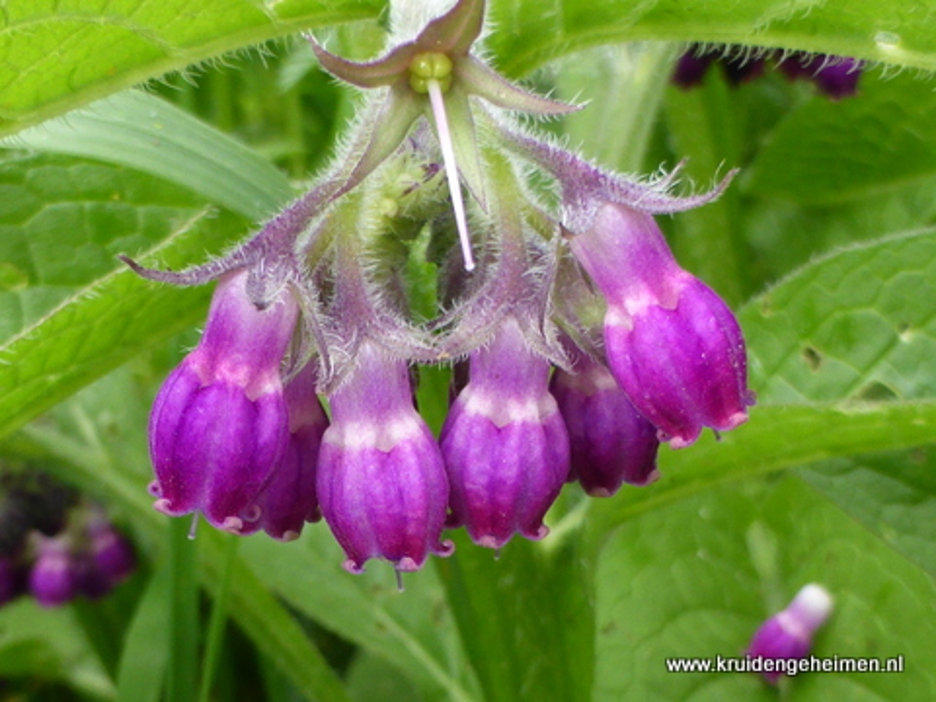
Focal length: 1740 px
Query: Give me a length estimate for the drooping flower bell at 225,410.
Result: 0.015 meters
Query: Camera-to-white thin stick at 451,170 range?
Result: 0.107 meters
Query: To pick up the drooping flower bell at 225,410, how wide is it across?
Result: 0.008 meters
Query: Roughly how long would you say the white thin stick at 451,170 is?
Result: 0.012 meters
